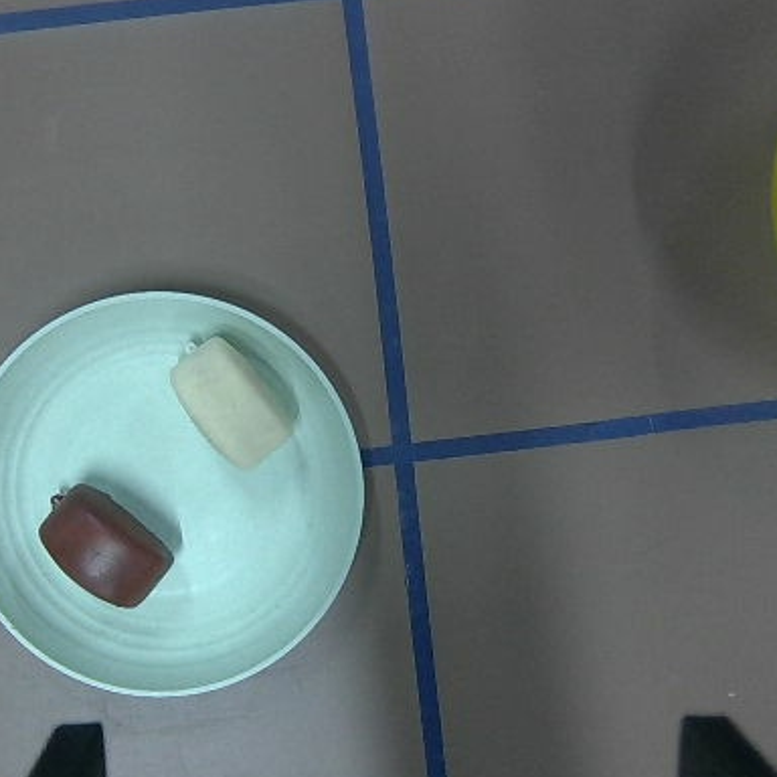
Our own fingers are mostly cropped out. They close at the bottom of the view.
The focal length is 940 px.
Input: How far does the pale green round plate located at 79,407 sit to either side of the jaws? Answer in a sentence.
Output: The arm's lateral step to align the jaws with the pale green round plate located at 79,407 is 5.2 inches to the left.
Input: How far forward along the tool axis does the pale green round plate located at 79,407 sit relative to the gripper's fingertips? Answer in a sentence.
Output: Ignoring sideways offset, the pale green round plate located at 79,407 is ahead of the fingertips along the tool axis by 12.9 inches.
